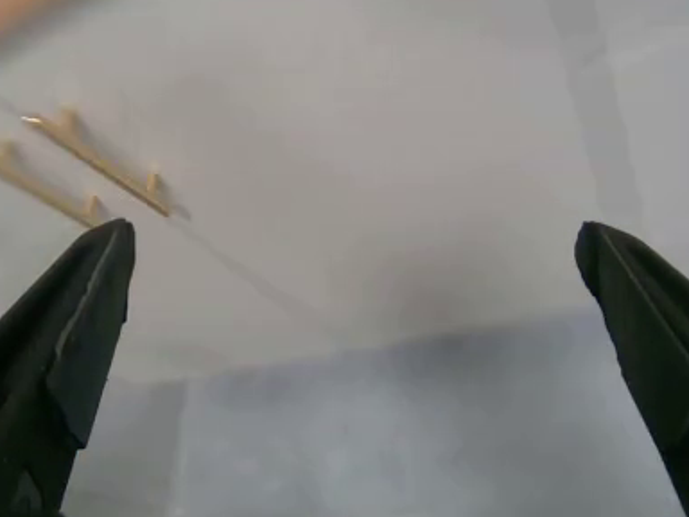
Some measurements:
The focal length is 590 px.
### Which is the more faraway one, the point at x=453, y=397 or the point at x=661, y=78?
the point at x=453, y=397

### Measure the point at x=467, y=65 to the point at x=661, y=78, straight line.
roughly 136 mm

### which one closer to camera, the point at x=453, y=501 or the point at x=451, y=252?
the point at x=451, y=252

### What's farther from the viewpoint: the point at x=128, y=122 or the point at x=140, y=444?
the point at x=140, y=444

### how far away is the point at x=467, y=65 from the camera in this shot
roughly 401 mm

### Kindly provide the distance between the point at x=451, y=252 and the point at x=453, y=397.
roughly 362 mm

